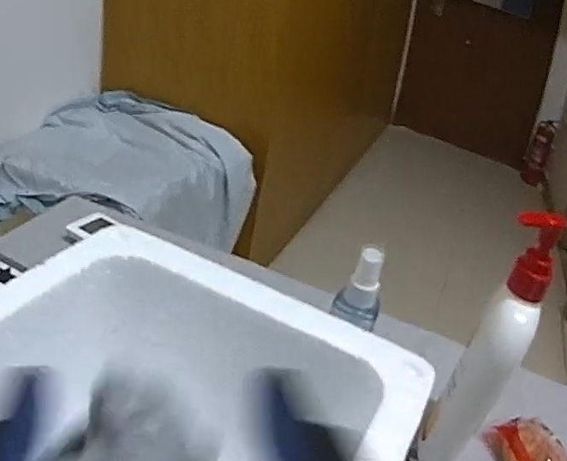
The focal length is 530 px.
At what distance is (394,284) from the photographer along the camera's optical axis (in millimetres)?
2014

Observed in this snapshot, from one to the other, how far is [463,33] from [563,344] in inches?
91.94

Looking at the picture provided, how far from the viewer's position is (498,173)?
3422 mm

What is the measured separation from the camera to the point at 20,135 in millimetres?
1309

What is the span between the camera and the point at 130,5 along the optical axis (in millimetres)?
1420

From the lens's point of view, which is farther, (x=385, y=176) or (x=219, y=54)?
(x=385, y=176)

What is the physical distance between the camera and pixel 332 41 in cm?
177.0

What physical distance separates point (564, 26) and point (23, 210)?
11.580 ft

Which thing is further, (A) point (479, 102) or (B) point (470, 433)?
(A) point (479, 102)

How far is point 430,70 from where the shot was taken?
11.759ft

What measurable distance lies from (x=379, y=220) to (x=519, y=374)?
200.5cm

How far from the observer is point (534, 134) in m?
3.447

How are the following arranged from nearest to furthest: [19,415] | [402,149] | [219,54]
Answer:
[19,415] → [219,54] → [402,149]

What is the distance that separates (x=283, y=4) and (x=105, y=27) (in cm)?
59.2

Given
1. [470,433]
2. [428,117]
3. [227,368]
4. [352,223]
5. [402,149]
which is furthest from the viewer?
[428,117]

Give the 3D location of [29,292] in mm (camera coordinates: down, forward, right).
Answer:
(27, 203, -107)

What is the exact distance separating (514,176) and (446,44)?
1.014 meters

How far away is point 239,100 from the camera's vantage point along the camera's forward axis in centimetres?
143.4

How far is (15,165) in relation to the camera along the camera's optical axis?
3.822 feet

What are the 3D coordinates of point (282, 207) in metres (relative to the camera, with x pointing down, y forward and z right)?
(-0.078, 1.834, -0.004)

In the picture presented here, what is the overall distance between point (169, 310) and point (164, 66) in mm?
1367

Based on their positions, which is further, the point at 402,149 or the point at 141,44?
the point at 402,149

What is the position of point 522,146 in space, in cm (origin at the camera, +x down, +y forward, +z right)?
(-60.2, 353.4, 178.4)
